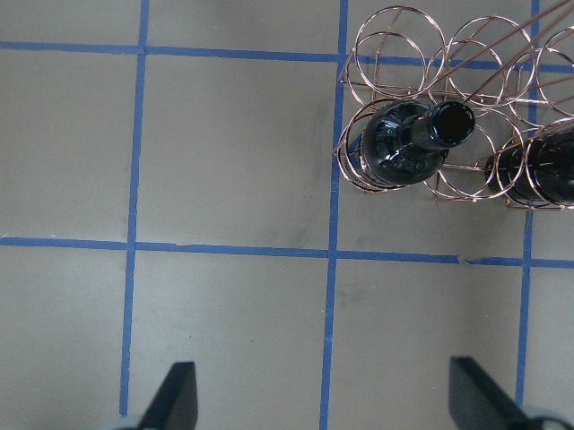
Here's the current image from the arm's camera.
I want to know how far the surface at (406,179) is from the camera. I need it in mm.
342
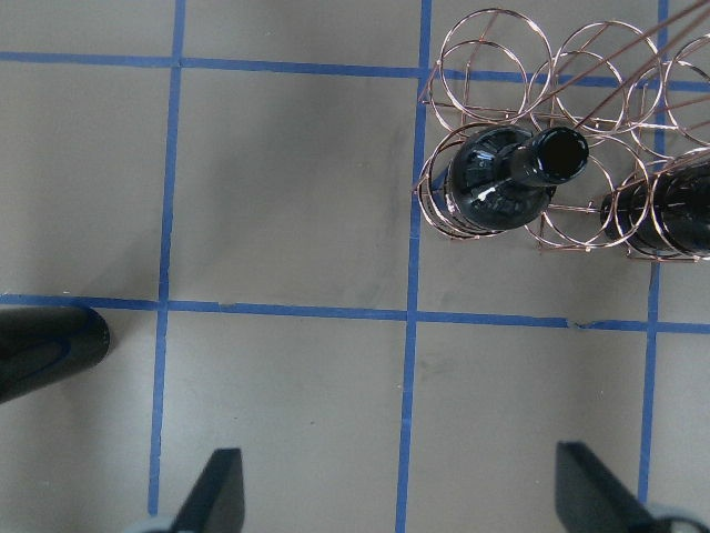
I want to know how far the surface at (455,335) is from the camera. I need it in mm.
504
